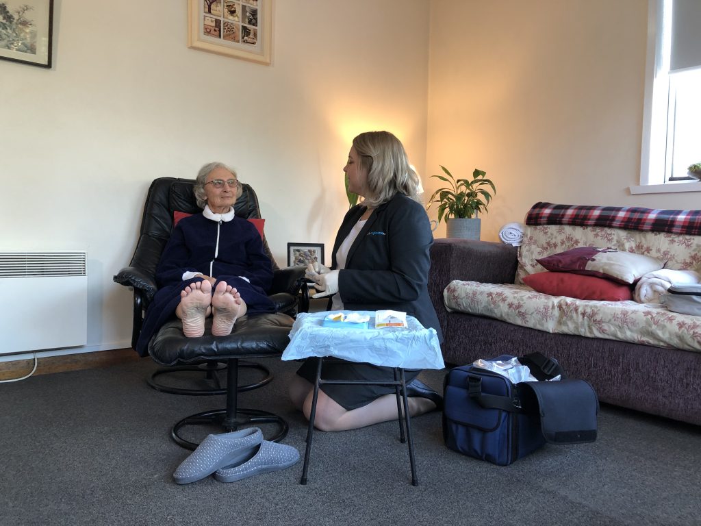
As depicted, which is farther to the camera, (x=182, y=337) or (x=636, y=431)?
(x=636, y=431)

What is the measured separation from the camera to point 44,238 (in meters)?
2.76

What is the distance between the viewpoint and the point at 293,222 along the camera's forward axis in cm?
360

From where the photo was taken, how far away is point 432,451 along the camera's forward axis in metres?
1.81

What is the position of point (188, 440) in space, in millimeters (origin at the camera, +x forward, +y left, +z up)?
(1867, 537, -589)

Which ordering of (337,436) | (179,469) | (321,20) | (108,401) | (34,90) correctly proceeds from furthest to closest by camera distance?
(321,20) → (34,90) → (108,401) → (337,436) → (179,469)

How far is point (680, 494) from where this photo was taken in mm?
1525

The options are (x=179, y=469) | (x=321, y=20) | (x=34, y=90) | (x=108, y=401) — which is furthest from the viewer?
(x=321, y=20)

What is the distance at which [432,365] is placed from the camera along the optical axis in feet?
5.14

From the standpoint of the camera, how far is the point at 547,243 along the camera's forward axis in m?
3.07

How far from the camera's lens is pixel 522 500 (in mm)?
1475

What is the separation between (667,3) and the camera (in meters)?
3.00

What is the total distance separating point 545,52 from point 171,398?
9.75 ft

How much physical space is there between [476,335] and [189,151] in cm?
186

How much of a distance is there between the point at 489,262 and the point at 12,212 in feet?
7.83

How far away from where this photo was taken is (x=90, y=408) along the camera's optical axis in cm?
220

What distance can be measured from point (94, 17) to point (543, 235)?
2.61m

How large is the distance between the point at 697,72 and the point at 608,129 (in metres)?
0.49

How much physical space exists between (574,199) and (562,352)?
1.31 metres

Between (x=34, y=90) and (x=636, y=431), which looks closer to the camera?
(x=636, y=431)

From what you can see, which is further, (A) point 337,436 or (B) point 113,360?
(B) point 113,360

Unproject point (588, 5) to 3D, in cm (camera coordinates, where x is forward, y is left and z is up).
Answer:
(330, -140, 151)

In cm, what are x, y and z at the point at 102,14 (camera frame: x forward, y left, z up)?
(287, 127, 127)
